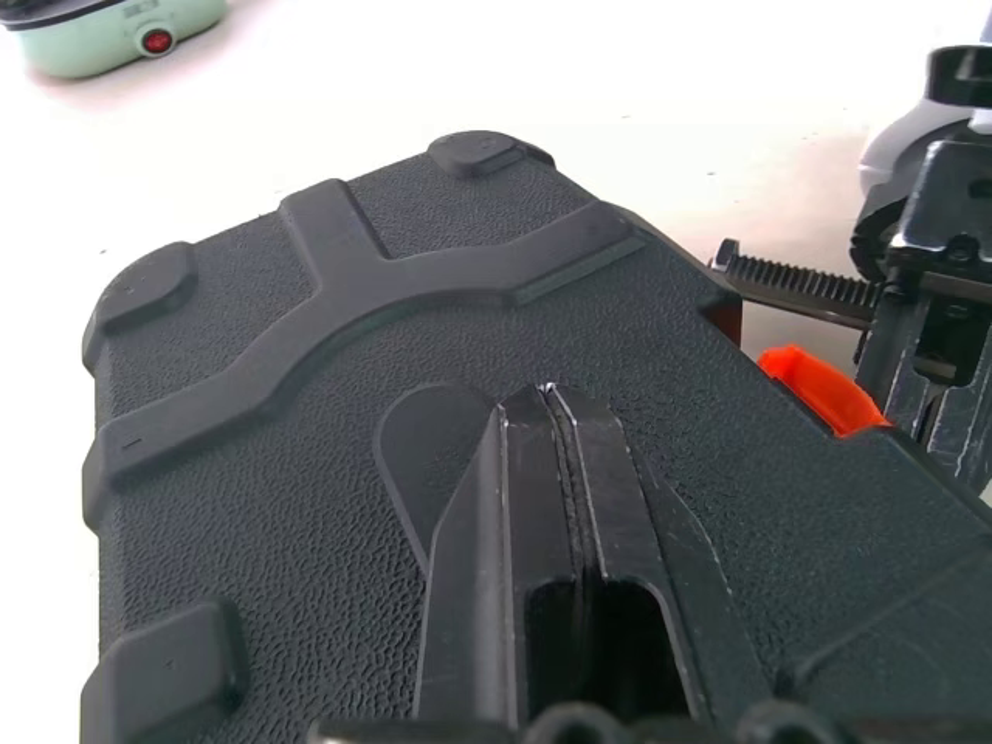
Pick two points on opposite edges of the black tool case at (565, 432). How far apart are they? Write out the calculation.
True size ≈ 14.6 cm
Edge pixels: (93, 445), (823, 425)
Apparent size = √((823 − 93)² + (445 − 425)²) = 730 px
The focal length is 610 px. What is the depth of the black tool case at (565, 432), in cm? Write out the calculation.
Distance from the camera = focal length × true size / apparent size = 610 × 14.6 / 730 = 12.2 cm
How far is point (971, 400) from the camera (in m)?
0.121
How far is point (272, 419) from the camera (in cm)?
12.3
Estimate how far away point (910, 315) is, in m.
0.127
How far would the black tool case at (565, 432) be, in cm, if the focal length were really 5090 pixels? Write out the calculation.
Distance from the camera = focal length × true size / apparent size = 5090 × 14.6 / 730 = 101.8 cm
